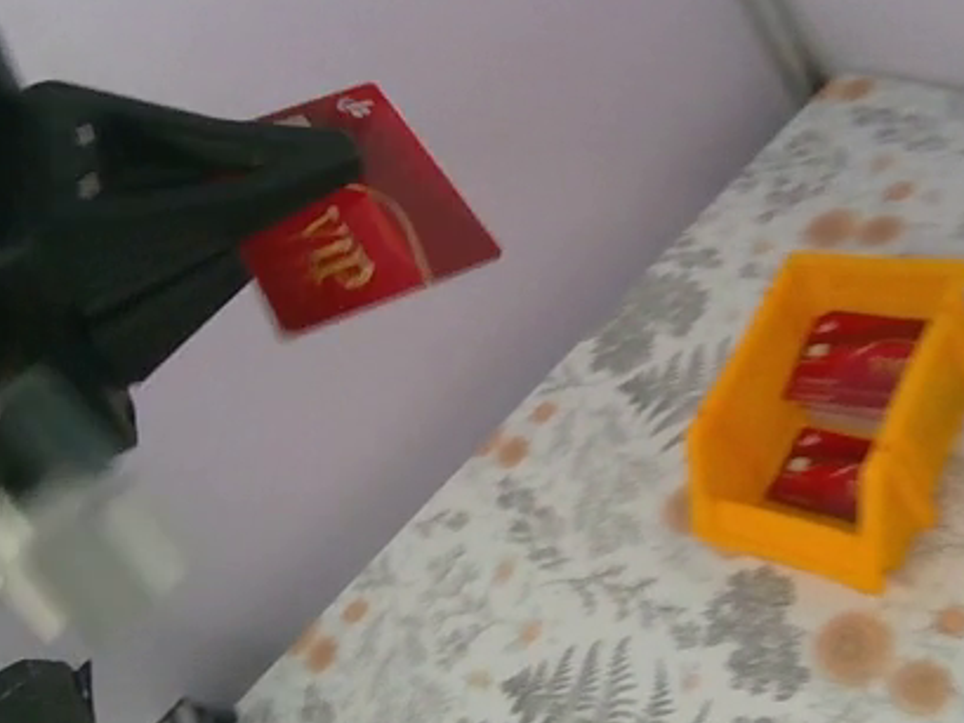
Could a parallel gripper set to 20 cm close around the orange tray? Answer yes or no.
yes
Which would the camera see as farther away: the red card at (390, 236) or the orange tray?
the orange tray
How long do you think the orange tray is? No need to be exact.
approx. 18 cm
How far does the orange tray at (743, 427) sit from the red card at (390, 236)? No need to be exact.
approx. 40 cm
